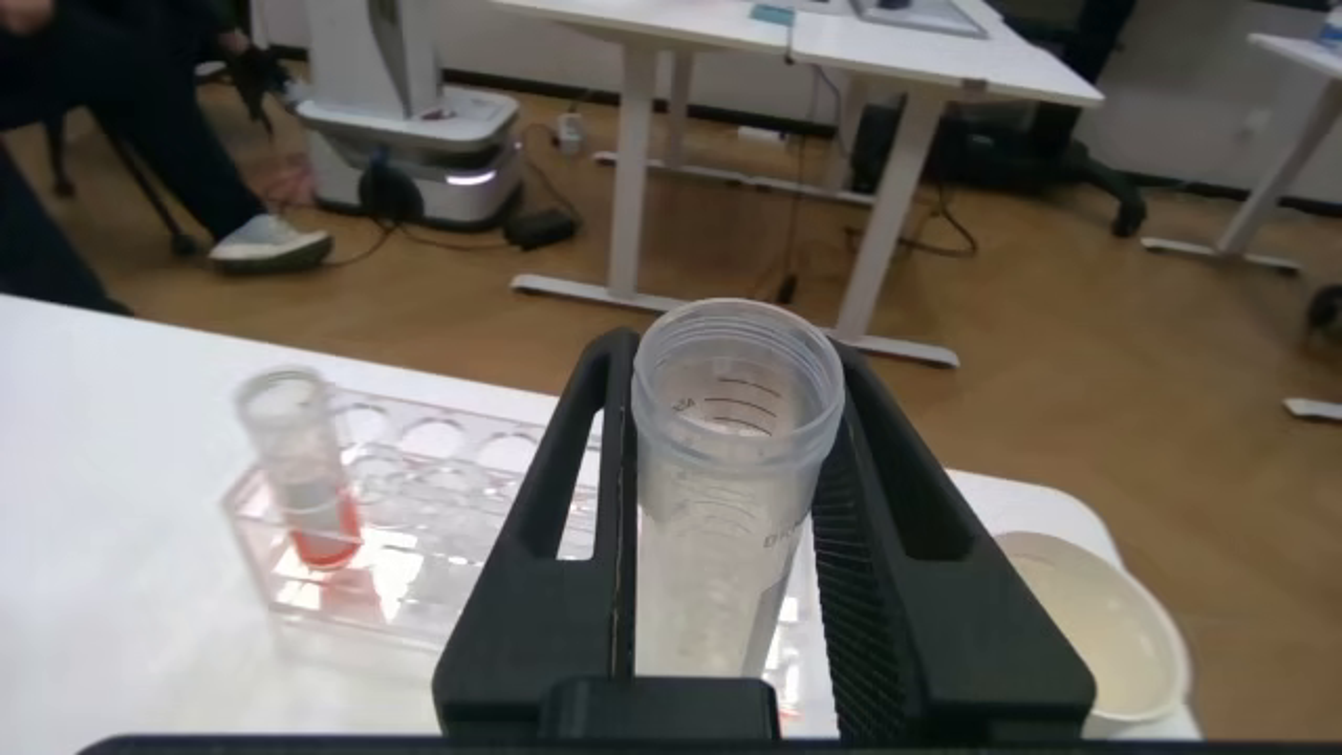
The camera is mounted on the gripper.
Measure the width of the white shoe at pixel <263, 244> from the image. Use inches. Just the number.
5.3

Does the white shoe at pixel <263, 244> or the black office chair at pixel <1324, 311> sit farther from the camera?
black office chair

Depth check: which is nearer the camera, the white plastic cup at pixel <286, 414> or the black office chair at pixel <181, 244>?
white plastic cup

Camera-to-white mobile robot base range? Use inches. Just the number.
74.3

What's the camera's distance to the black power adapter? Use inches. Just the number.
78.0

